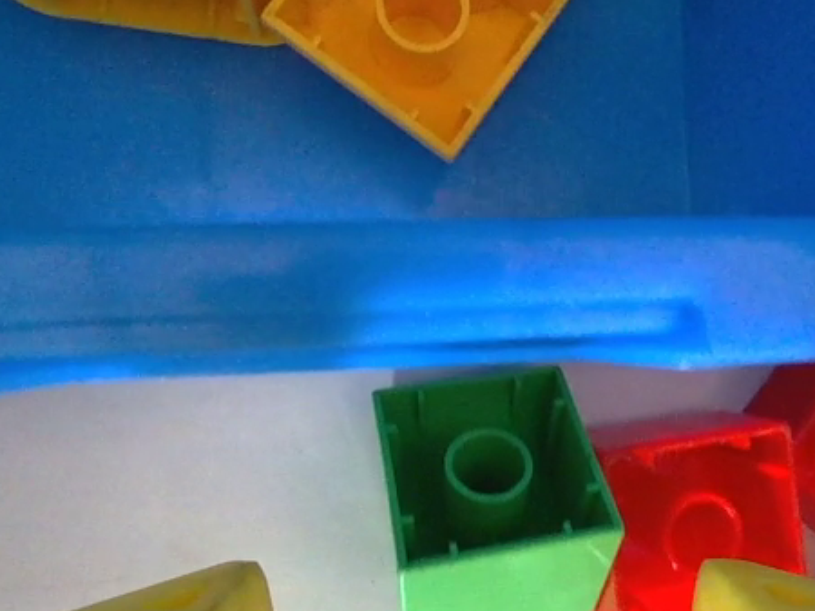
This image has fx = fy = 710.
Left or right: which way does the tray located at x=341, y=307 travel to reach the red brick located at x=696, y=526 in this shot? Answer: Right
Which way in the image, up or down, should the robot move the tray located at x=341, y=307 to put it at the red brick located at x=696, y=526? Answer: Down
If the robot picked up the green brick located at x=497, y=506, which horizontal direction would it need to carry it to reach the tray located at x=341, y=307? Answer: Left
